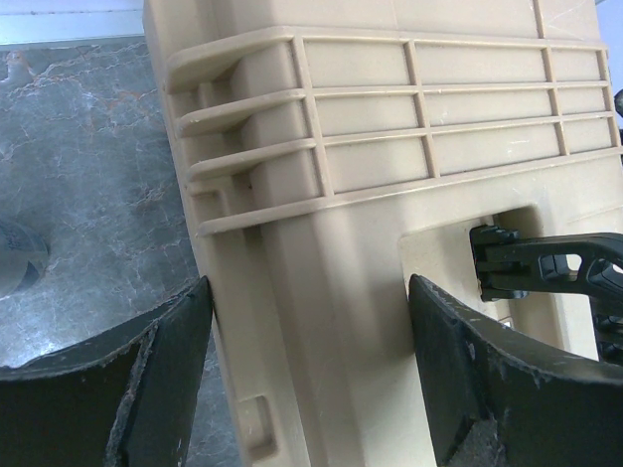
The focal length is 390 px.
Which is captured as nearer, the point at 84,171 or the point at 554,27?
the point at 554,27

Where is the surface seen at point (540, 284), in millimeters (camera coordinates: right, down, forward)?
(95, 21, 158)

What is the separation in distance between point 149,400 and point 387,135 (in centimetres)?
10.5

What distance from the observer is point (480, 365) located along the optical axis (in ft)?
0.274

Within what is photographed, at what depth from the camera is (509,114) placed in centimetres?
16.7

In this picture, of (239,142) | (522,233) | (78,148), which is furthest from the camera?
(78,148)

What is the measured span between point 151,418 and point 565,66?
9.01 inches

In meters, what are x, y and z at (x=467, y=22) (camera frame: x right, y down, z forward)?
(0.065, -0.088, 0.161)

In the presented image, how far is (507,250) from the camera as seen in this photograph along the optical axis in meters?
0.167

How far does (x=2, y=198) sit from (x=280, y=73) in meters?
0.247

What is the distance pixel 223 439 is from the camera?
316 millimetres

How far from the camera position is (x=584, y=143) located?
193 millimetres

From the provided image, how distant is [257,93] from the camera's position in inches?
4.87

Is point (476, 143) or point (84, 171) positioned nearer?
point (476, 143)

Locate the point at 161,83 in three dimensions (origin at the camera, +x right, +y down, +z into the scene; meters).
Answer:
(-0.053, -0.052, 0.137)

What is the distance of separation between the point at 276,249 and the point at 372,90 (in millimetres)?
63

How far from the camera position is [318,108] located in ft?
0.403

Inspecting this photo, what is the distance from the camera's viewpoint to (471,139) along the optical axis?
0.509 ft

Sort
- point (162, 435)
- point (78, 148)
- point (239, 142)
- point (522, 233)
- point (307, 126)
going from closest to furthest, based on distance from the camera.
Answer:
point (162, 435) → point (307, 126) → point (239, 142) → point (522, 233) → point (78, 148)

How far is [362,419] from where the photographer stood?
125 millimetres

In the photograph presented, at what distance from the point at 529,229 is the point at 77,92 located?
31.0 centimetres

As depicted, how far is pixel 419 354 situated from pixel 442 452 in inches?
1.21

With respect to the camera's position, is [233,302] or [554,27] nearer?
[233,302]
